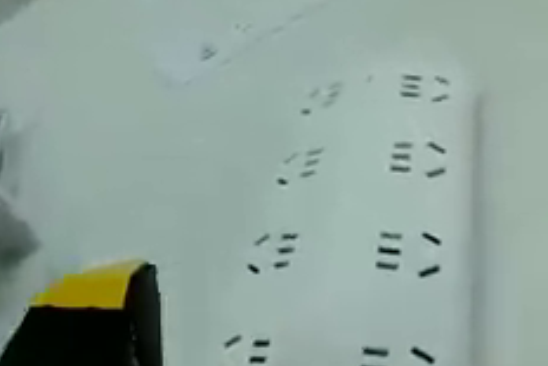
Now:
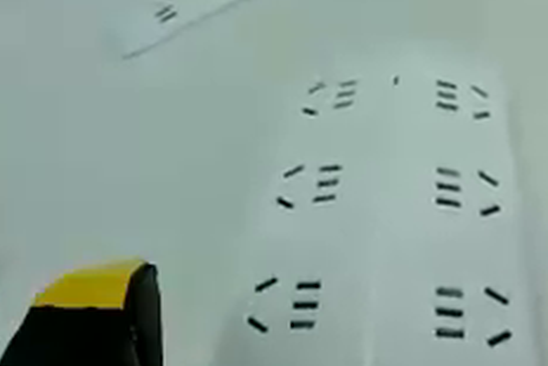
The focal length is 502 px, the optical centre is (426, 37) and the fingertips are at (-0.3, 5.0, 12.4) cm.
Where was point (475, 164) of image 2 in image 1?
[427, 137]
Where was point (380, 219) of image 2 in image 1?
[345, 186]
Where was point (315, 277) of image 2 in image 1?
[295, 230]
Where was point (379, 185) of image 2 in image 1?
[346, 160]
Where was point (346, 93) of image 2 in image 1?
[333, 93]
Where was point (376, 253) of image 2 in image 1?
[339, 210]
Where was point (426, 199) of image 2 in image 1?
[382, 168]
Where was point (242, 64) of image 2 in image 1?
[266, 85]
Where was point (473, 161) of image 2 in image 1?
[425, 135]
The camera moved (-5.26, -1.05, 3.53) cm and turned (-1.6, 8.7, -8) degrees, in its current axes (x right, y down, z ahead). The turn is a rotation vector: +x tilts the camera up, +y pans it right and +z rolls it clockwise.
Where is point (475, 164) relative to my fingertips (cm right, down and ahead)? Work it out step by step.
In image 1: (427, 137)
Lens distortion: small
Without the rotation = (427, 137) rotated by (1.6, -8.7, 8) degrees = (337, 118)
Shift in x = 337 - 475 = -138 px
Pixels from centre = 337 - 426 = -89 px
Depth = (focal length * move right - pixels from centre * move ahead) / shift = (502 * (-5.26) - (-89) * 3.53) / (-138) = (-2640.52 - (-314.17)) / (-138) = -2326.35 / (-138) = 16.9 cm
Right of the camera = (x - centre x) * depth / focal length = (475 - 426) * 16.9 / 502 = 1.6 cm
Down from the camera = (y - centre y) * depth / focal length = (164 - 37) * 16.9 / 502 = 4.3 cm
From the fingertips = (right, down, depth) - fingertips = (1.6, 4.3, 16.9) - (-0.3, 5.0, 12.4) = (1.9, -0.7, 4.5) cm
Between the fingers? no
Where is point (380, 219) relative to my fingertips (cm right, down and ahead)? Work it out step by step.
In image 1: (345, 186)
Lens distortion: small
Without the rotation = (345, 186) rotated by (1.6, -8.7, 8) degrees = (245, 158)
Shift in x = 245 - 380 = -135 px
Pixels from centre = 245 - 426 = -181 px
Depth = (focal length * move right - pixels from centre * move ahead) / shift = (502 * (-5.26) - (-181) * 3.53) / (-135) = (-2640.52 - (-638.93)) / (-135) = -2001.59 / (-135) = 14.8 cm
Right of the camera ~ -1.4 cm
Down from the camera ~ 5.6 cm
From the fingertips = (right, down, depth) - fingertips = (-1.4, 5.6, 14.8) - (-0.3, 5.0, 12.4) = (-1.1, 0.6, 2.4) cm
Between the fingers? no
